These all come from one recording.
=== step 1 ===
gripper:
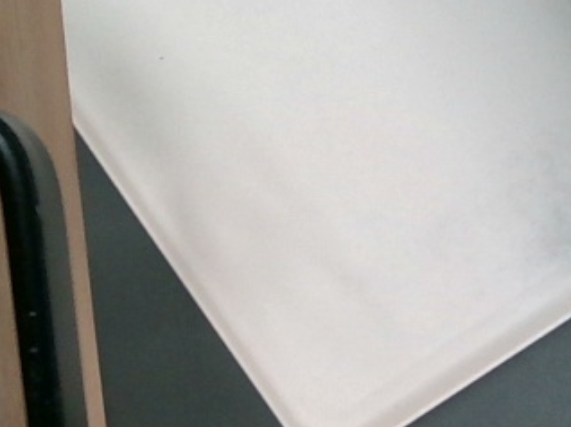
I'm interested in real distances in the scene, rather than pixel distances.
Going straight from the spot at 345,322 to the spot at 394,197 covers 7.4 cm.
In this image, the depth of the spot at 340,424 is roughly 38.3 cm.
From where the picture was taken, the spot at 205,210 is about 39.2 cm away.
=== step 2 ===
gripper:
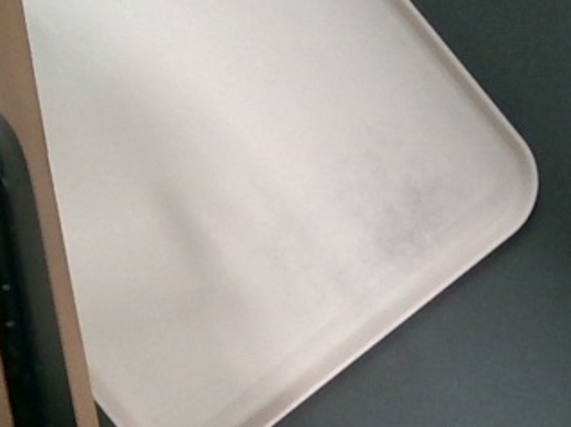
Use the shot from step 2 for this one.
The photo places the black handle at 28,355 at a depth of 12.3 cm.
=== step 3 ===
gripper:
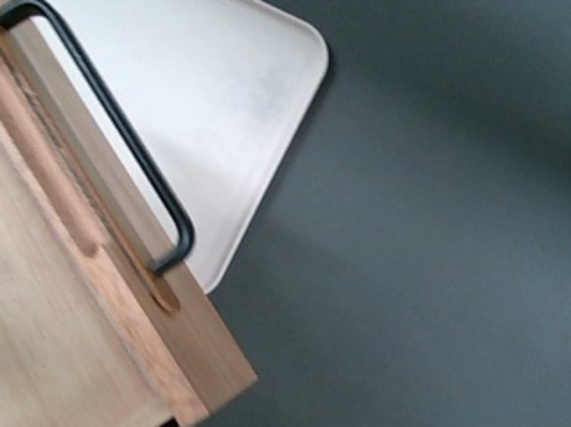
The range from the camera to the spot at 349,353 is 59.9 cm.
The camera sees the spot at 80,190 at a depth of 33.6 cm.
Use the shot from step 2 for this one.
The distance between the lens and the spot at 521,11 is 36.7 cm.
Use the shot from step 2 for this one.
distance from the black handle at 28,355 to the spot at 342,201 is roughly 26.7 cm
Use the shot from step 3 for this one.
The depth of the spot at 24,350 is 41.4 cm.
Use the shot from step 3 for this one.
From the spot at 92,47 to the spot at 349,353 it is 36.1 cm.
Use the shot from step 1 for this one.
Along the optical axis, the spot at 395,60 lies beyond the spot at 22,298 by 25.4 cm.
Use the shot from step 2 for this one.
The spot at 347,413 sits 37.6 cm from the camera.
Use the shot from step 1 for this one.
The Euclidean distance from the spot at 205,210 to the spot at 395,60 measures 13.3 cm.
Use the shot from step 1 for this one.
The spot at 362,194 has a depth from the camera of 38.2 cm.
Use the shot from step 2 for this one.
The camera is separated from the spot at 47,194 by 21.9 cm.
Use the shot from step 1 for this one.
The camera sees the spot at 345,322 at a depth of 38.3 cm.
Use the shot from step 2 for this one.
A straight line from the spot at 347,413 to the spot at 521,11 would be 23.6 cm long.
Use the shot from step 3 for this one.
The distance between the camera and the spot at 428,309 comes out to 59.3 cm.
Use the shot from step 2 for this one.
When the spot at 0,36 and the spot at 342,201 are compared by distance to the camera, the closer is the spot at 0,36.
